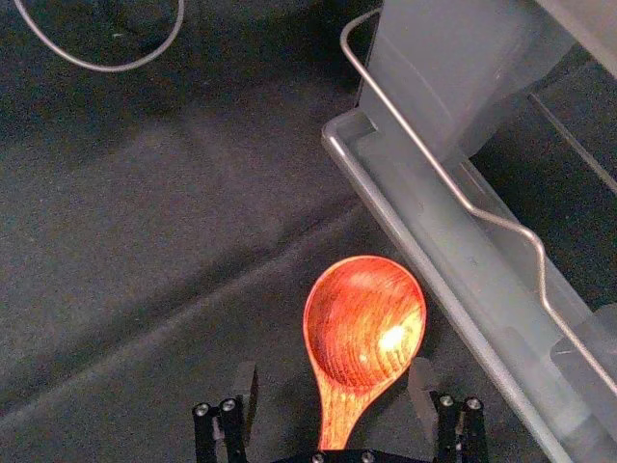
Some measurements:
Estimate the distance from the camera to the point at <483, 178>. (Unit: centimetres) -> It's about 23.0 cm away.
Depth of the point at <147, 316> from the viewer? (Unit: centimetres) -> About 20.8 cm from the camera.
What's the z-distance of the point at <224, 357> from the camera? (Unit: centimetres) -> Estimated at 20.3 cm.
